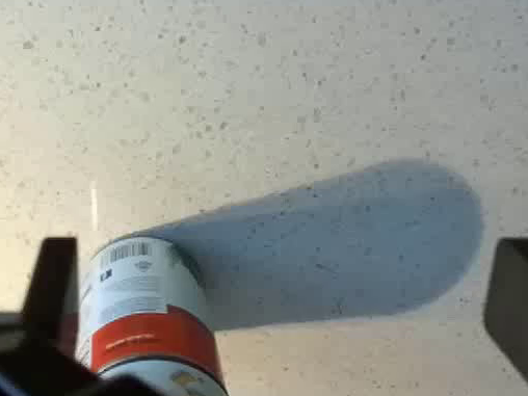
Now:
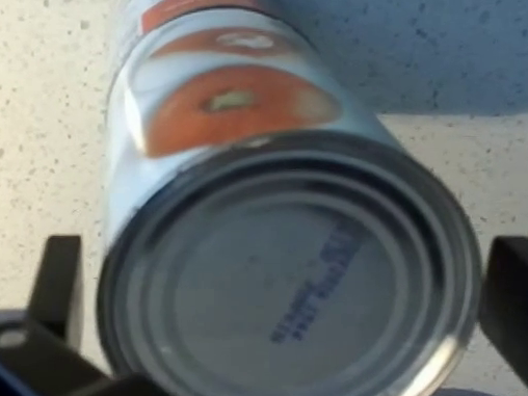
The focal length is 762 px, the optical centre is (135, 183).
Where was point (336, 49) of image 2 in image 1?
[255, 283]
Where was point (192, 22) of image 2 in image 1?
hidden
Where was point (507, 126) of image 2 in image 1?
[400, 320]
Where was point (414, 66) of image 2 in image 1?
[318, 288]
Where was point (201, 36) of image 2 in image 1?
out of view
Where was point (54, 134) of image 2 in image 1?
hidden
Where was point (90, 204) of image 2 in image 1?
out of view
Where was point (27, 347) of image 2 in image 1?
on the gripper
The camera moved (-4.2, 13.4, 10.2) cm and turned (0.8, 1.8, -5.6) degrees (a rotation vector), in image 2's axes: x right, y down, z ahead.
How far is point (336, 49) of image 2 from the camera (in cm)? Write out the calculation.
Same point in image 1: (255, 283)
Lens distortion: small
With the camera's turn undone = (255, 283) rotated by (-0.8, -1.8, 5.6) degrees = (220, 303)
Disparity in y = 303 - 49 = 254 px
Pixels from centre = 303 - 183 = 120 px
Depth = (focal length × move down - pixels from centre × move ahead) / disparity = (762 × 13.4 - 120 × 10.2) / 254 = (10210.8 - 1224) / 254 = 8986.8 / 254 = 35.4 cm
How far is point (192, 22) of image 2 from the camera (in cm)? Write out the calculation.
Same point in image 1: hidden, so can't triangulate
Depth ≈ 21.9 cm
